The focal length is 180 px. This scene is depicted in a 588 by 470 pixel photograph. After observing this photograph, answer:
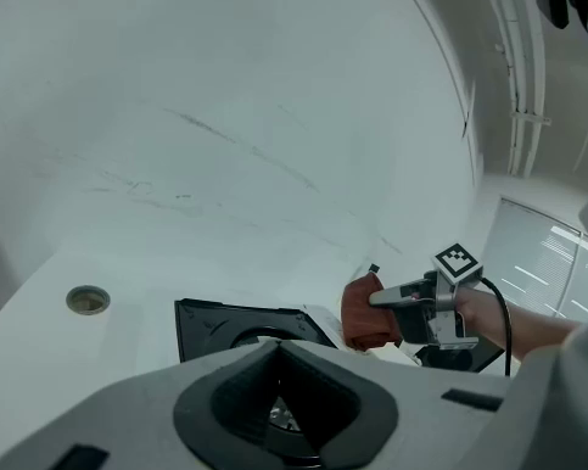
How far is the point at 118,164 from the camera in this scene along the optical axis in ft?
0.73

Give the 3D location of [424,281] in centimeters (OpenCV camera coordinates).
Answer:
(21.2, 7.1, 26.3)

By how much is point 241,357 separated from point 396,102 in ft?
2.52

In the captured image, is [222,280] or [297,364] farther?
[222,280]

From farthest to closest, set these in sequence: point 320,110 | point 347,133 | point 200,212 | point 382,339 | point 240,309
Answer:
point 347,133, point 320,110, point 200,212, point 382,339, point 240,309

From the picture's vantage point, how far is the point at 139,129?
8.91 inches

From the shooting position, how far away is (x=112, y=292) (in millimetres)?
205

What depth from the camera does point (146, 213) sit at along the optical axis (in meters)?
0.27

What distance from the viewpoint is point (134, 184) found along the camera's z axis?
0.25 metres

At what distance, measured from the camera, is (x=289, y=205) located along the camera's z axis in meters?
0.43

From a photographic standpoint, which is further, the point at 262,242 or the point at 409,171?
the point at 409,171

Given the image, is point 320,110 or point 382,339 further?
point 320,110

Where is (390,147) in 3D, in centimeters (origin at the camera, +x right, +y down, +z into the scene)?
(32.4, -29.4, 56.7)

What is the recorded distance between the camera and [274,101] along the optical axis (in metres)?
0.34

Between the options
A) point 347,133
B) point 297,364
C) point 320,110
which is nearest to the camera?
point 297,364

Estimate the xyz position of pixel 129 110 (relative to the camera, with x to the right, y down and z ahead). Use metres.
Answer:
(-0.262, -0.216, 0.206)

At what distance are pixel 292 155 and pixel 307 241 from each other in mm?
226

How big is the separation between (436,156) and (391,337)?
37.43 inches

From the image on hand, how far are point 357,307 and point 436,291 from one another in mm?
136

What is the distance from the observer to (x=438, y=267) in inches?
9.94

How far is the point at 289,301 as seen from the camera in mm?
539

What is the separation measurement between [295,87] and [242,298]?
1.626 ft

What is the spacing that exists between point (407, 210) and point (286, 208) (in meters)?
0.61
